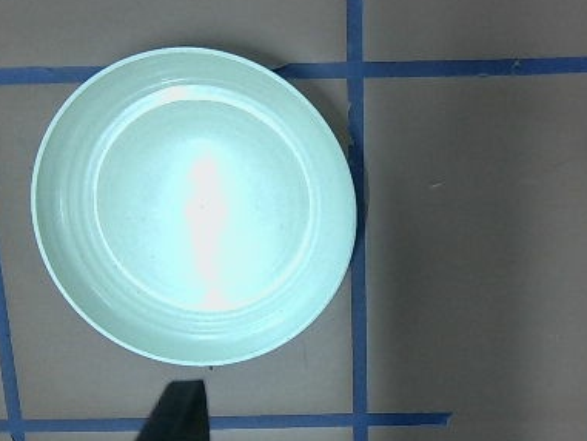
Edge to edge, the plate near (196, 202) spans 19.8 centimeters.
